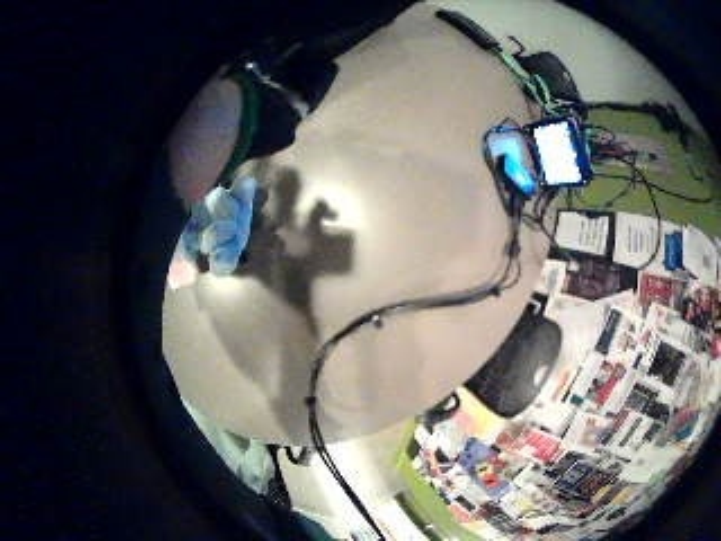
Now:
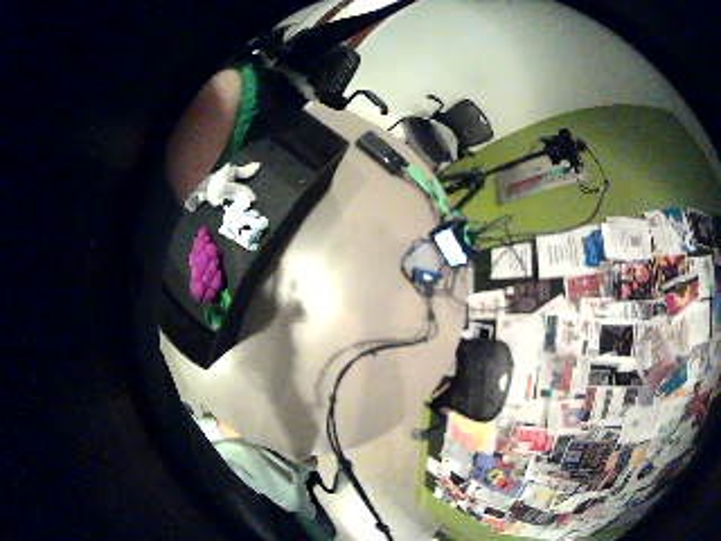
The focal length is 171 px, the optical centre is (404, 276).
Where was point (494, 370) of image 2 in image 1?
[530, 356]
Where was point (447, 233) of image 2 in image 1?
[558, 129]
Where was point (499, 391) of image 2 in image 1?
[532, 383]
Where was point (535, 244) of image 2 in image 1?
[614, 221]
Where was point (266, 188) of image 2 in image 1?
out of view
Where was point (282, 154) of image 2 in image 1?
out of view
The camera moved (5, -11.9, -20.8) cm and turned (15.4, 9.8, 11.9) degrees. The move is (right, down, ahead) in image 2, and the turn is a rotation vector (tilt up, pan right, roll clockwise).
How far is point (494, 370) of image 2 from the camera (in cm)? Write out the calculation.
In image 1: (530, 356)
Lens distortion: too large to triangulate
Estimated depth ≈ 73.6 cm
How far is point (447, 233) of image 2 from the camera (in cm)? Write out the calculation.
In image 1: (558, 129)
Lens distortion: too large to triangulate
Estimated depth ≈ 45.2 cm
